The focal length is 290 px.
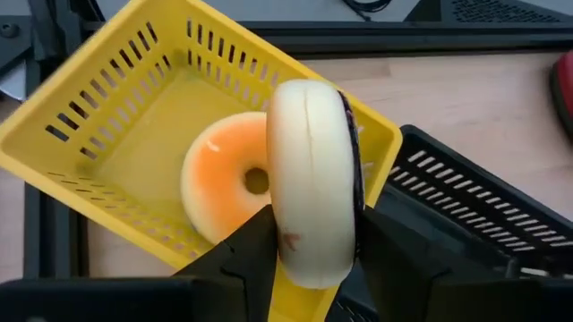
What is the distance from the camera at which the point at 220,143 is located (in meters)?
0.162

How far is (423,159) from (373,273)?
108mm

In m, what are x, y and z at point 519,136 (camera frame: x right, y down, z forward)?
(0.205, -0.025, 0.255)

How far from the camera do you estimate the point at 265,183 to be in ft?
0.572

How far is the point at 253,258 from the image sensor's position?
2.62 inches

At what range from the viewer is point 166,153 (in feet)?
0.598

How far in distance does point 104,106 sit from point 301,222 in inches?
5.28

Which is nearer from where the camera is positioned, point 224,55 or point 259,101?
point 224,55

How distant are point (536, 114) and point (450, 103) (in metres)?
0.092

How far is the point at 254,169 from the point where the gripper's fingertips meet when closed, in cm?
7.2

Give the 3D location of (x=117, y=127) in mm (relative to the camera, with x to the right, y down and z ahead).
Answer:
(-102, -22, 171)

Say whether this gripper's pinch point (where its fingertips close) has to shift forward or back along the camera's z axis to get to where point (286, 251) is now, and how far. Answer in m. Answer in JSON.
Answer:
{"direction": "back", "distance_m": 0.019}

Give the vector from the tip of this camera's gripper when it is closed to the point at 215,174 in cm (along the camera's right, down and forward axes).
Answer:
(-5.0, -1.3, 4.9)

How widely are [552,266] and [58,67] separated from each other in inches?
13.29

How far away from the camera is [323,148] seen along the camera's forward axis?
0.085 metres

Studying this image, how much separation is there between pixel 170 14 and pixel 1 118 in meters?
0.120

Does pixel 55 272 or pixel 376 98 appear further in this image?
pixel 376 98

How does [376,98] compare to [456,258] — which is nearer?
[456,258]

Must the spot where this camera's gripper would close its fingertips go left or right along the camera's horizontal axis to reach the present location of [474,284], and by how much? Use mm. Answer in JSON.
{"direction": "right", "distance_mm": 20}

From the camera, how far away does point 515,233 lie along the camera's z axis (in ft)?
0.644

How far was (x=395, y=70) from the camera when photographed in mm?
245

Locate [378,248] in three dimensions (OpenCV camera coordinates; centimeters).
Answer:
(2.6, 2.5, 8.5)

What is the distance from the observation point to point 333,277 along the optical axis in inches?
3.69

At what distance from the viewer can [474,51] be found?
266 millimetres

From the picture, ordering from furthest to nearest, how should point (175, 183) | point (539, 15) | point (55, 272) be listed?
point (539, 15) → point (175, 183) → point (55, 272)

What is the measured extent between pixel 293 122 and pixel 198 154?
0.285 feet

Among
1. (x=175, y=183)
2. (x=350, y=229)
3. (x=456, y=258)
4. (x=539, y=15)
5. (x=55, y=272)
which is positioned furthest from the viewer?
(x=539, y=15)
